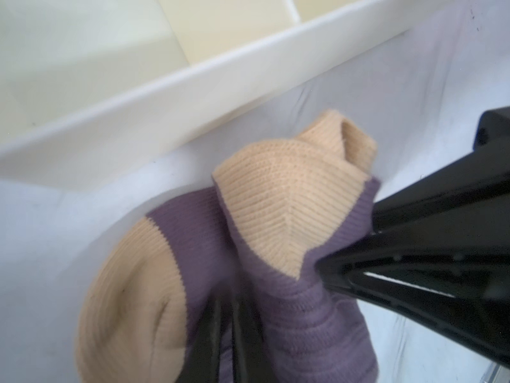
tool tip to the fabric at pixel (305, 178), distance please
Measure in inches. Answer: Approx. 2.5 in
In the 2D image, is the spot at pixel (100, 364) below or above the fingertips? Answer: Below
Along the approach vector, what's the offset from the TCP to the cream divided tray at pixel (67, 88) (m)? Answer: Approx. 0.033 m
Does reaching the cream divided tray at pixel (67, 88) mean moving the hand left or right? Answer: Left
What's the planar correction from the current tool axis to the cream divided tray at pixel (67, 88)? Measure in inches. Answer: 2.5 in to the left; 3.2 in up
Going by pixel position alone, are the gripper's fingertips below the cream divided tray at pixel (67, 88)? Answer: Yes
